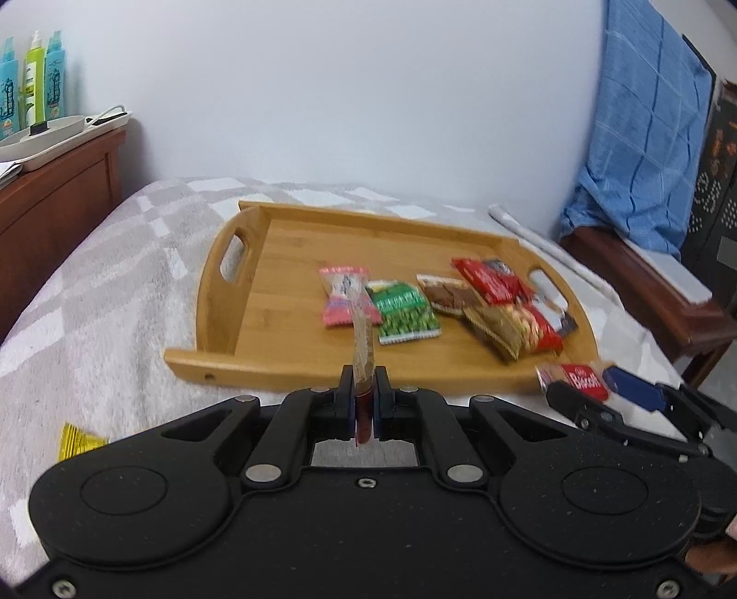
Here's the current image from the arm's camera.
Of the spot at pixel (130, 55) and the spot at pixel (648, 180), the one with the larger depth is the spot at pixel (648, 180).
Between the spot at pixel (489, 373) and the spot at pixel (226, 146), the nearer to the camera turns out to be the spot at pixel (489, 373).
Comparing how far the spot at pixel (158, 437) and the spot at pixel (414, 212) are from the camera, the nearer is the spot at pixel (158, 437).
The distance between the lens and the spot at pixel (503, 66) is 20.6 inches.
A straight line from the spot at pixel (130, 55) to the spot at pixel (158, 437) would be 28.0 inches long.
